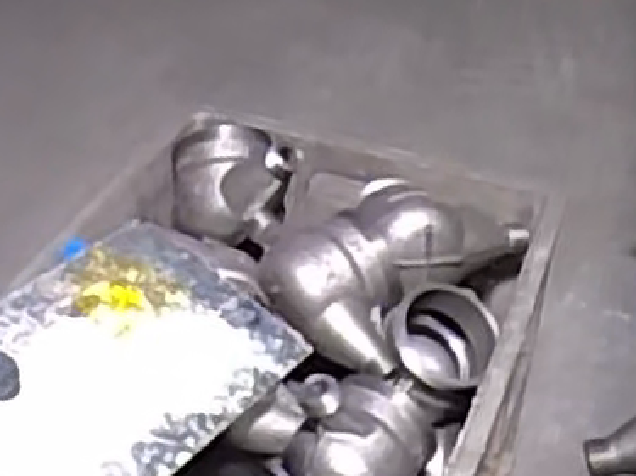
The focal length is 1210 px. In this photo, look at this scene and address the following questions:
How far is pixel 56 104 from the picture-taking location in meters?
1.44

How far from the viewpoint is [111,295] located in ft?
2.00

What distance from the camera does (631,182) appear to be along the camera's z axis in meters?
1.37

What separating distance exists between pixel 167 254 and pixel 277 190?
0.815 ft

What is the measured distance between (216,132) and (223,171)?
3.7 centimetres

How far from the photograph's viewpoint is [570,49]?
5.143 feet

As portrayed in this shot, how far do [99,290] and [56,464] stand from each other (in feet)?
0.35

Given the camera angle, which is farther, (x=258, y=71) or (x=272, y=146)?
(x=258, y=71)

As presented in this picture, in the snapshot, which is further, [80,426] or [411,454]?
[411,454]

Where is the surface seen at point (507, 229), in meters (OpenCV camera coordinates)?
(0.141, -0.007, 0.901)

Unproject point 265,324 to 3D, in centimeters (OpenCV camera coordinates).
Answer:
(-2.7, 4.5, 63.6)

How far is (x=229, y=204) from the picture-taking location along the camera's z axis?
0.89m

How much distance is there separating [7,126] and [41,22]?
0.24 m

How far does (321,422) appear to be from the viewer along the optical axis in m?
0.76

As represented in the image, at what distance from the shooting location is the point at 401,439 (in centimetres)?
77.4

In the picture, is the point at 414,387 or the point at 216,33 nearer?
the point at 414,387

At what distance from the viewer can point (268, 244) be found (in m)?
0.87

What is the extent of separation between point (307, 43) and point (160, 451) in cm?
102.2

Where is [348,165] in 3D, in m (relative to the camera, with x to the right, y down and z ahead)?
(0.024, -0.057, 0.941)

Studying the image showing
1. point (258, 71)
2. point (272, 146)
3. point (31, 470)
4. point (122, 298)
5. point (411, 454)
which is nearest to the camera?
point (31, 470)

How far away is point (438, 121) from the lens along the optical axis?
145.7 cm

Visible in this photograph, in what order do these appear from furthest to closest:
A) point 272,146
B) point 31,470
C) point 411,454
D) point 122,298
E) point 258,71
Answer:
point 258,71 → point 272,146 → point 411,454 → point 122,298 → point 31,470

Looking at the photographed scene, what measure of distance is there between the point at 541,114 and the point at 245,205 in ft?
2.29
